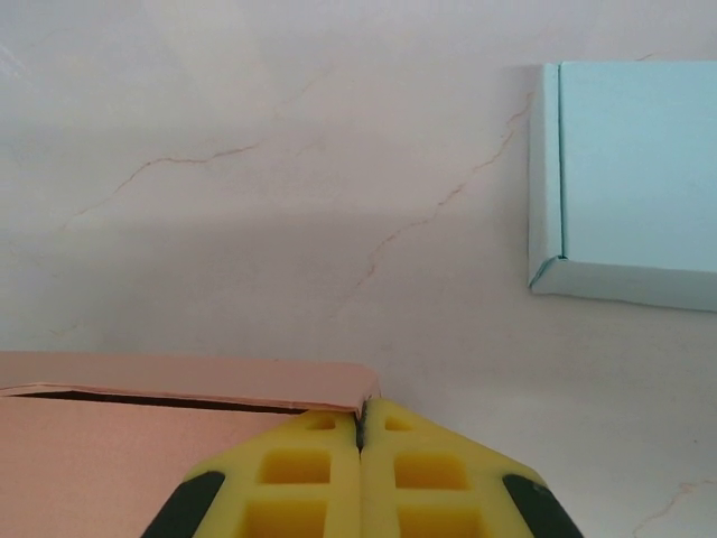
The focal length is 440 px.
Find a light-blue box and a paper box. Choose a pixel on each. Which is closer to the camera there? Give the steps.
Light-blue box: at (623, 150), depth: about 18.6 cm
Paper box: at (103, 432), depth: about 13.5 cm
Depths: 13.5 < 18.6
Answer: paper box
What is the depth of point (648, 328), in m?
0.20
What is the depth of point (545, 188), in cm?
18.9
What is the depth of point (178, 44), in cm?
30.1
